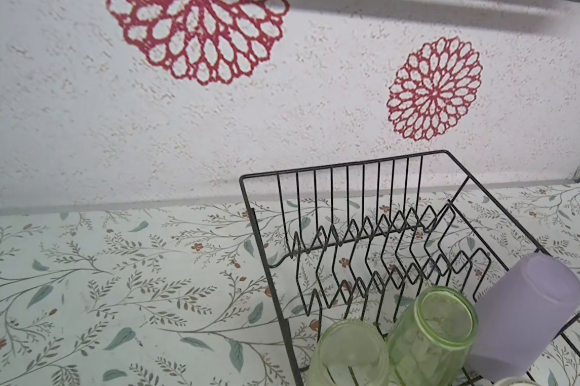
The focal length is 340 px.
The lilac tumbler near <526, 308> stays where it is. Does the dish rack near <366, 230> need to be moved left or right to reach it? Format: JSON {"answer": "right"}
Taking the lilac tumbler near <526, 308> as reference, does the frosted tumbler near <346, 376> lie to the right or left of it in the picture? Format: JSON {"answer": "left"}
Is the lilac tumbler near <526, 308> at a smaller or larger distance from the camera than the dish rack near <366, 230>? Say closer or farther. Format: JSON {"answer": "closer"}
